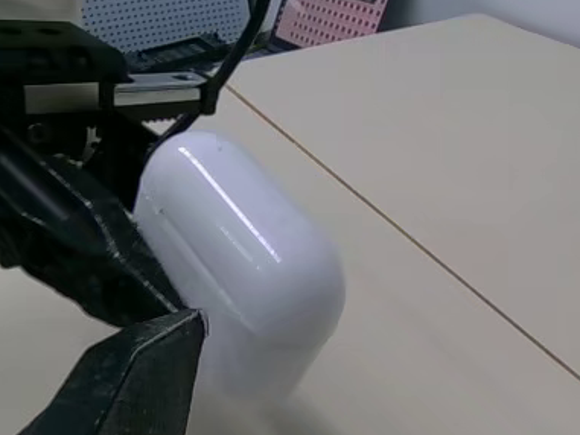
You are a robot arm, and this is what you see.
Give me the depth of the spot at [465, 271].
350 mm
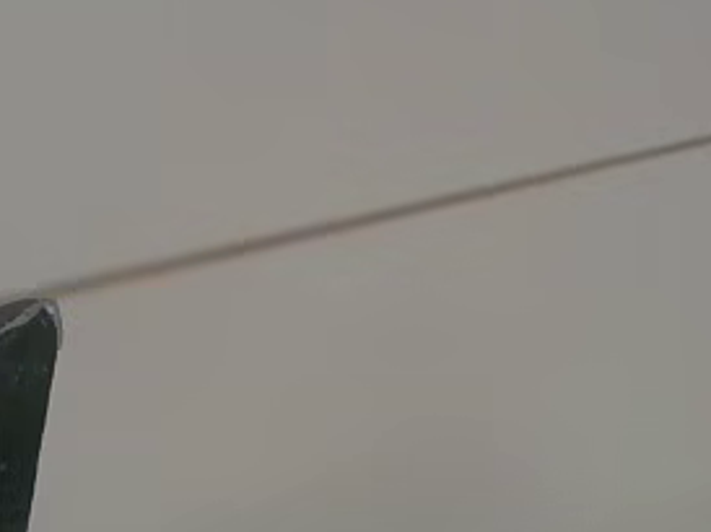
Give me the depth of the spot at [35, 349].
94 mm
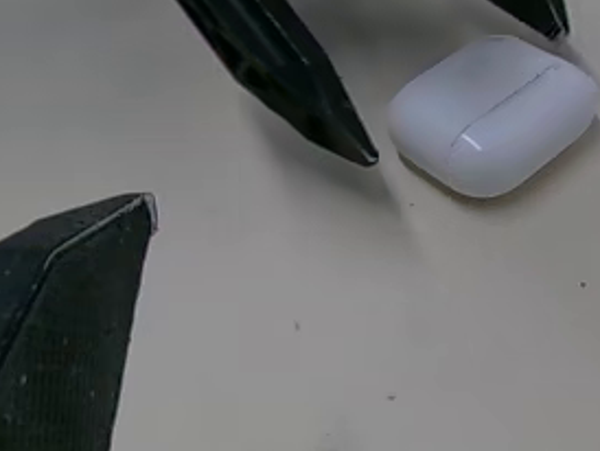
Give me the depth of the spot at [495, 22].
255 mm
